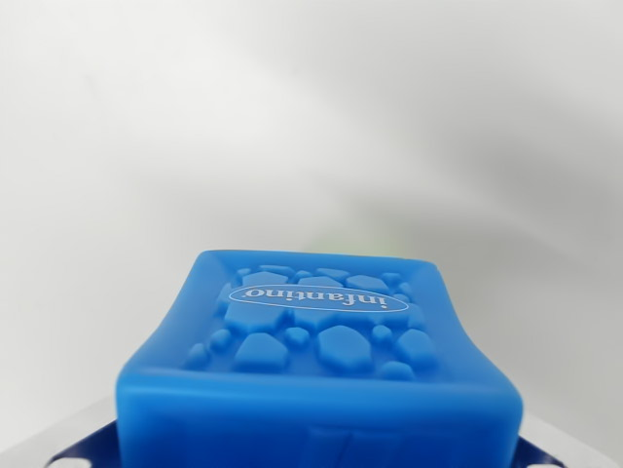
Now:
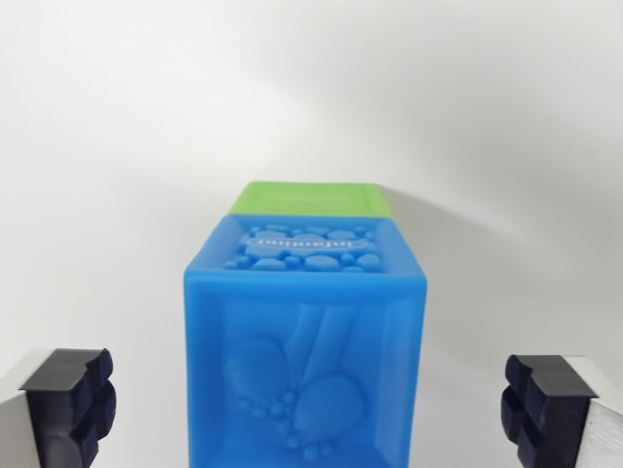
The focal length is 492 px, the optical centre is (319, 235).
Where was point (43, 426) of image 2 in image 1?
out of view
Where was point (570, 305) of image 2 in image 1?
[589, 374]
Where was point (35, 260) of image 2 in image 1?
[95, 326]
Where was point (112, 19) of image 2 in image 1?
[178, 116]
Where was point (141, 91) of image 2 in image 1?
[202, 179]
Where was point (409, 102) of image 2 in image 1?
[447, 193]
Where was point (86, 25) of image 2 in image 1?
[153, 121]
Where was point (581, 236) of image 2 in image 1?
[601, 313]
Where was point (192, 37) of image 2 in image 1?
[250, 133]
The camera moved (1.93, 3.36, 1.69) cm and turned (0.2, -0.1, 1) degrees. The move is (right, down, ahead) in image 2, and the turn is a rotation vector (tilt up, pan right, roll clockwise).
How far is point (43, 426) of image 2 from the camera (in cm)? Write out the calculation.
In image 1: out of view, so can't triangulate
Estimated depth: about 8.9 cm
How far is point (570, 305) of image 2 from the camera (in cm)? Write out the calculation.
In image 1: (589, 374)
Lens distortion: small
Without the rotation = (589, 374) rotated by (-0.2, 0.1, -1) degrees = (593, 371)
Disparity in y = 371 - 305 = 66 px
Pixels from centre = 371 - 235 = 136 px
Depth = (focal length * move down - pixels from centre * move ahead) / disparity = (492 * 3.36 - 136 * 1.69) / 66 = (1653.12 - 229.84) / 66 = 1423.28 / 66 = 21.6 cm
